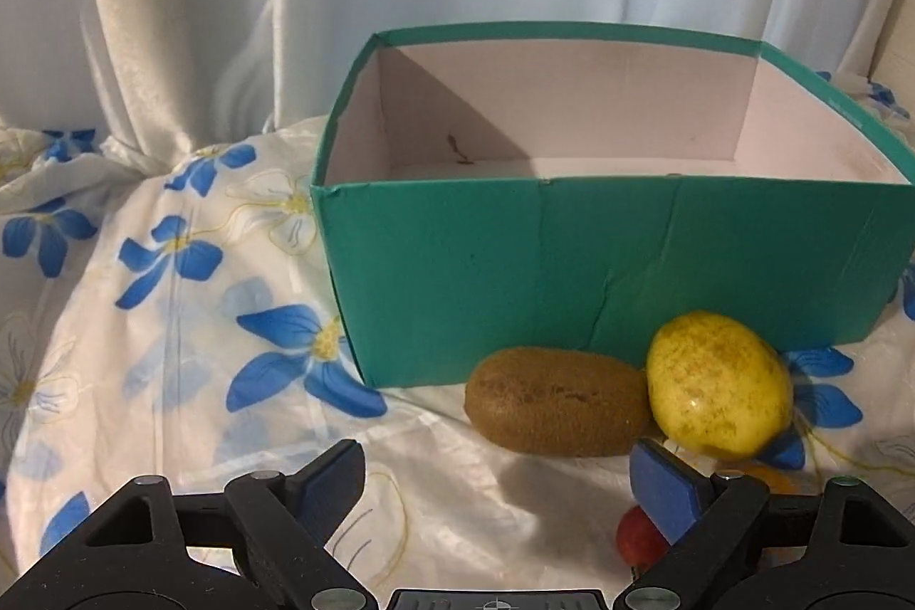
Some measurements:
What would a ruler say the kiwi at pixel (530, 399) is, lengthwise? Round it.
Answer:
About 7 cm.
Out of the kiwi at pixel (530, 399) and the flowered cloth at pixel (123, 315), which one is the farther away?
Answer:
The flowered cloth.
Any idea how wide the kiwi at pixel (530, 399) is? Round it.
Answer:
About 4 cm.
